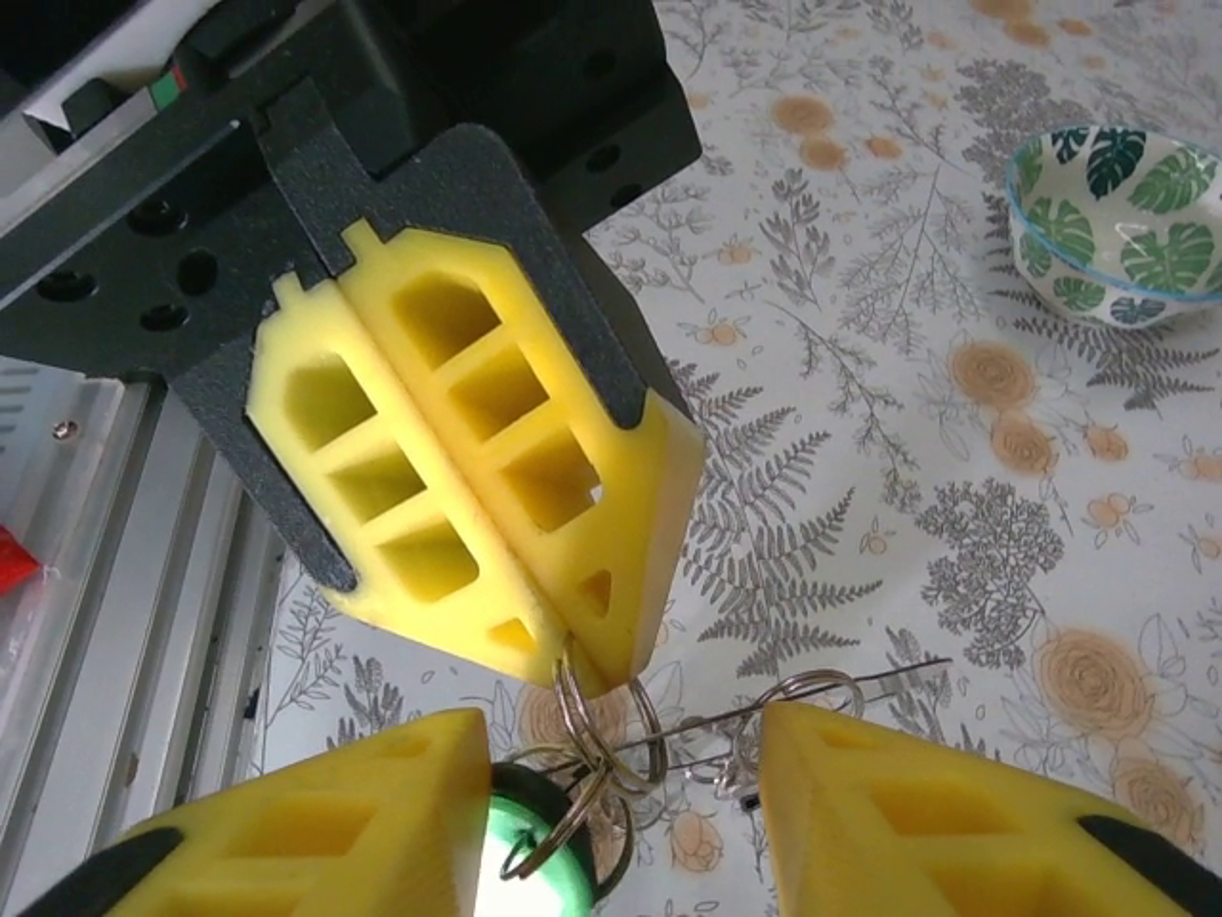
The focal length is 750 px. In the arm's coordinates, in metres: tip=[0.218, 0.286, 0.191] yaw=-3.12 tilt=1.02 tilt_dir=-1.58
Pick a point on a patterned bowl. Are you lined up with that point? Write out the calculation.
Patterned bowl: at (1114, 205)
Where the gripper would land if it went straight down: (596, 868)
Error right in the picture ≈ 0.273 m
Error up in the picture ≈ 0.299 m
Picture right, in the arm's axes = (cos(yaw), sin(yaw)) = (cos(-3.12), sin(-3.12)) = (-1.000, -0.022)
Picture up, in the arm's axes = (-sin(yaw), cos(yaw)) = (0.022, -1.000)
Move = error right × picture right + error up × picture up = 0.273 × (-1.000, -0.022) + 0.299 × (0.022, -1.000) = (-0.266, -0.305) m
Goal = tip + move = (0.218, 0.286) + (-0.266, -0.305) = (-0.048, -0.019) m
Distance to move = √((-0.266)² + (-0.305)²) = 0.405 m
Lined up (within 0.02 m)? 0.405 ≥ 0.02, so no
